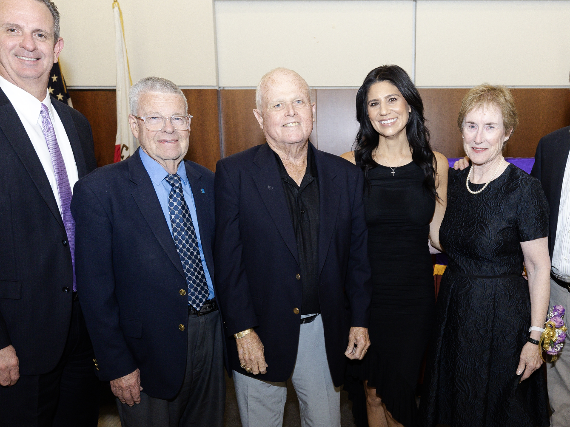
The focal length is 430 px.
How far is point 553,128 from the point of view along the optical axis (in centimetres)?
461

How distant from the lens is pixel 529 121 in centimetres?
461

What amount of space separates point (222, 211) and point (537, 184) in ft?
4.49

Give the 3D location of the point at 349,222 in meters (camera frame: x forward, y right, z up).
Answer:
(1.93, 0.29, -0.04)

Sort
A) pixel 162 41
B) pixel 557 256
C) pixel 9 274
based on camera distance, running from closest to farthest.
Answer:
pixel 9 274, pixel 557 256, pixel 162 41

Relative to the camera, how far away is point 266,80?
6.11 feet

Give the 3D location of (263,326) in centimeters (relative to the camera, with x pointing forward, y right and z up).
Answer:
(184, -9, -48)

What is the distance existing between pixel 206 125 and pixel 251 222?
3107mm

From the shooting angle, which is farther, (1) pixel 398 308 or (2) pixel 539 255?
(1) pixel 398 308

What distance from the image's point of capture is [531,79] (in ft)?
14.9

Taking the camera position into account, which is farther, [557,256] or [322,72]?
[322,72]

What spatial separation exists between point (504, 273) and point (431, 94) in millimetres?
3233

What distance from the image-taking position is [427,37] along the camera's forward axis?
4.52m

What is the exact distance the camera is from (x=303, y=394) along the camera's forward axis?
196 centimetres

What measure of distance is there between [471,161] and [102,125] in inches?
153

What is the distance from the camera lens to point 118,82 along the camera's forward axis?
4269 millimetres

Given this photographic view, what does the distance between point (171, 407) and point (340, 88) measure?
370 cm

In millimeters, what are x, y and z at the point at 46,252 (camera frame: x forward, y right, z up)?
(1728, -927, -152)

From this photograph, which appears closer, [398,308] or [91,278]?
[91,278]

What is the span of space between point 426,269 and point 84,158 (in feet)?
5.76

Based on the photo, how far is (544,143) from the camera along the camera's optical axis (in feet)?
7.69

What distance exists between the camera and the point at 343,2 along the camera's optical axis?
4.47 meters

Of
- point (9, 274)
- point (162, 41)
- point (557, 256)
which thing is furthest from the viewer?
point (162, 41)
